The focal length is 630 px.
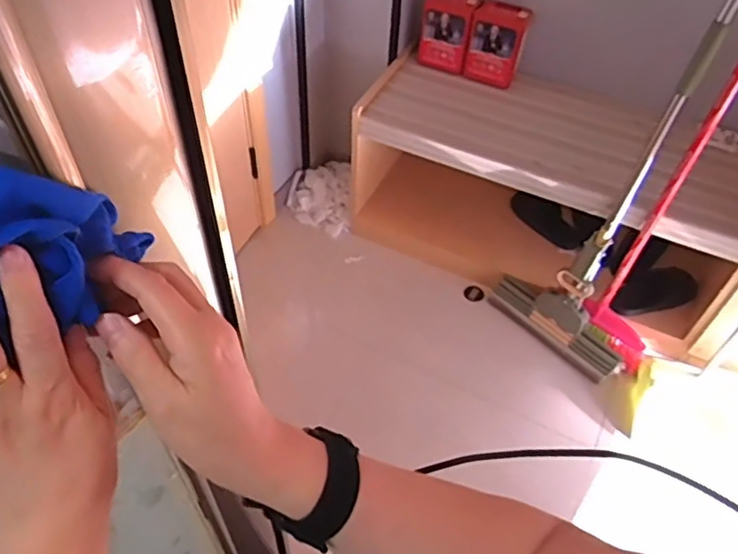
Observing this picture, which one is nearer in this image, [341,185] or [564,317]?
[564,317]

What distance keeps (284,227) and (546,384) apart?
3.001 feet

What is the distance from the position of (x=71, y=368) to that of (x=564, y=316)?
1.472 m

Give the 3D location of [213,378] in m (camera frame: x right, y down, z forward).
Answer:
(-0.079, 0.052, 0.315)

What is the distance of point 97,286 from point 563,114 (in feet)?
4.847

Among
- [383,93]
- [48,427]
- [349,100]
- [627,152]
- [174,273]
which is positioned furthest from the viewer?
[349,100]

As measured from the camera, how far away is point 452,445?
156.7 cm

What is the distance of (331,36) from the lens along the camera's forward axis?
5.864 feet

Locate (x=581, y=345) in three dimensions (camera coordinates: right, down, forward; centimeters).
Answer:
(54.1, 17.6, 162.7)

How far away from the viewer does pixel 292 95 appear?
1.846 meters

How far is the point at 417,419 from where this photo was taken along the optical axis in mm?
1626

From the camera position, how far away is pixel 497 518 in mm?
395

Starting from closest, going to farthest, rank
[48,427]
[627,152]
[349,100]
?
1. [48,427]
2. [627,152]
3. [349,100]

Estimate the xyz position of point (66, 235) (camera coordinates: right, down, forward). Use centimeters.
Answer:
(-14.2, -1.9, 28.8)

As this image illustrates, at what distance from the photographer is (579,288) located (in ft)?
5.112

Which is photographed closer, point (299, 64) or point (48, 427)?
point (48, 427)

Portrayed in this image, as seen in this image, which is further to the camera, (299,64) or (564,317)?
(299,64)

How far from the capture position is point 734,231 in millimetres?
1350

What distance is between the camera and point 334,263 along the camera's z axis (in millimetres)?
1894

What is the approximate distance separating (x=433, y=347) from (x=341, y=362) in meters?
0.249

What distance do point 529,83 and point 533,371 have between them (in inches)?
30.44

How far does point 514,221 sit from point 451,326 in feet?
1.073

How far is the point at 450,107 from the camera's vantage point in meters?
1.634
